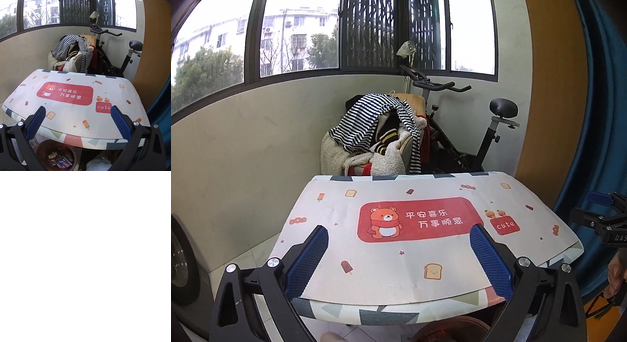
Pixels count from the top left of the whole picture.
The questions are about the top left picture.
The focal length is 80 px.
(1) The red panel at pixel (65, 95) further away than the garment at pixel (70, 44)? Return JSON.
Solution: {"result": false}
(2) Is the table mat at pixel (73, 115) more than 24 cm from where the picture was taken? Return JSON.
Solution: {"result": true}
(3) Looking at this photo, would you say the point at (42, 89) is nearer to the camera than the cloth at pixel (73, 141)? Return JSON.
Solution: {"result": false}
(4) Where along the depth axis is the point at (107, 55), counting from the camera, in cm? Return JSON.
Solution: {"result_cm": 141.4}
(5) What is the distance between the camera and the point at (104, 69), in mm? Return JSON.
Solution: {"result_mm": 1213}
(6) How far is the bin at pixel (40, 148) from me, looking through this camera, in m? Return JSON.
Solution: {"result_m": 0.333}
